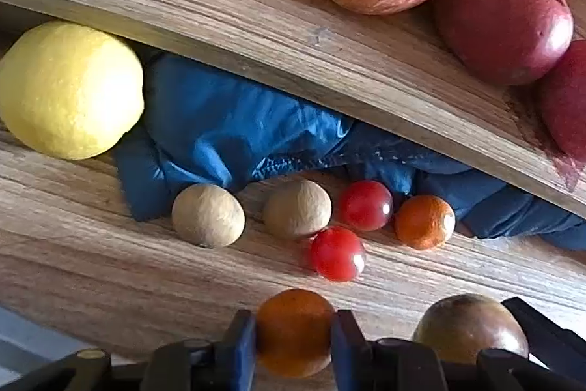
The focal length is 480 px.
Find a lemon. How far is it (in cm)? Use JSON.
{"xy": [68, 90], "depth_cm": 16.0}
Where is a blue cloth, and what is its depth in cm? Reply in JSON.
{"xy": [223, 126], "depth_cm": 18.8}
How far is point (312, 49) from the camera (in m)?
0.182
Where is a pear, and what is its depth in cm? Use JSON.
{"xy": [471, 328], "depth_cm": 15.0}
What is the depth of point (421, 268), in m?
0.248
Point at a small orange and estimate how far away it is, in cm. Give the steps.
Pixel: (293, 330)
Endpoints: (294, 289), (294, 378)
Size in pixels = 378 - 289 = 89 px
Actual size ≈ 2.8 cm
Depth = focal length × actual size / size in pixels = 480 × 2.8 / 89 = 15.1 cm
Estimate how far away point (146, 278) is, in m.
0.192
